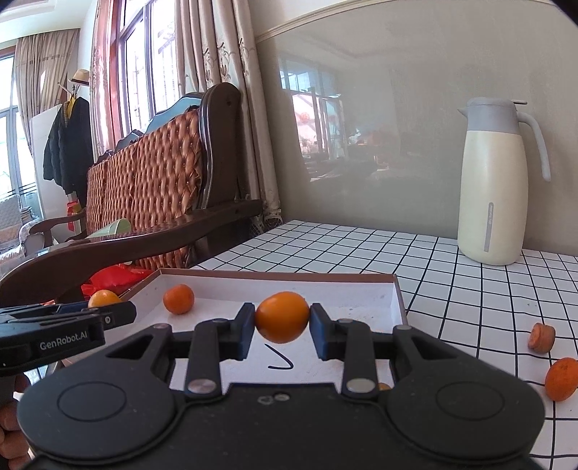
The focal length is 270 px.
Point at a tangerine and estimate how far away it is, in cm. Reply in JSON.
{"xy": [281, 317], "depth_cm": 12.7}
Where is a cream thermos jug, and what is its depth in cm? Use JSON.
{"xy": [494, 169], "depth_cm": 30.2}
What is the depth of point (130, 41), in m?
1.332
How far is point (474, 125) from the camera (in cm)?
31.6
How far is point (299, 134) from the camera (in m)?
0.656
